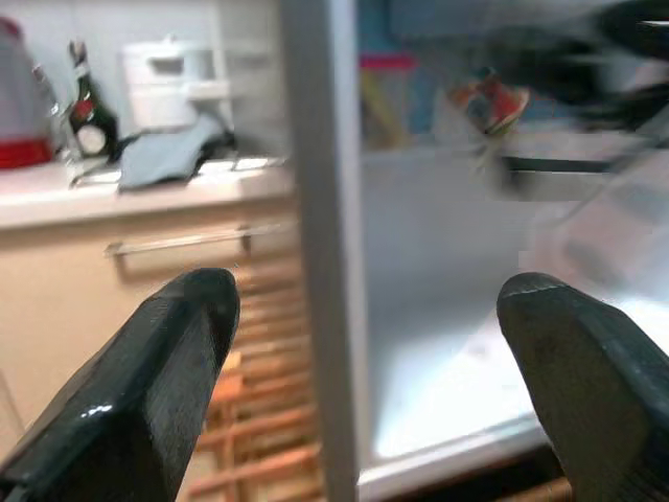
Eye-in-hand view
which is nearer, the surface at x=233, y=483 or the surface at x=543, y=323 Closer: the surface at x=543, y=323
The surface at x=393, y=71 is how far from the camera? Maybe 303 millimeters.
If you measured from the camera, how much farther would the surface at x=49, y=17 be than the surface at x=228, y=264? Depth difference is 216 millimeters.
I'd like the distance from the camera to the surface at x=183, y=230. 626 millimeters or so.
